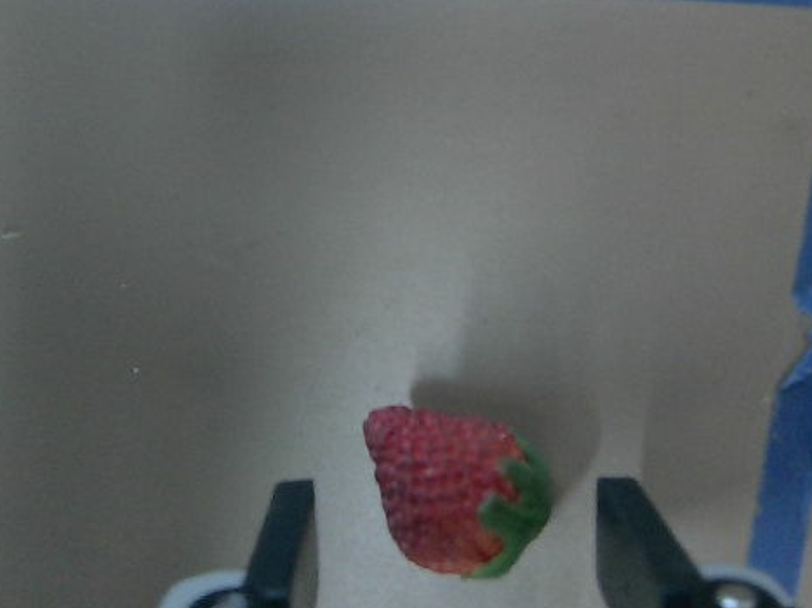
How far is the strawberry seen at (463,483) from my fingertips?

My estimate: 1.6 centimeters.

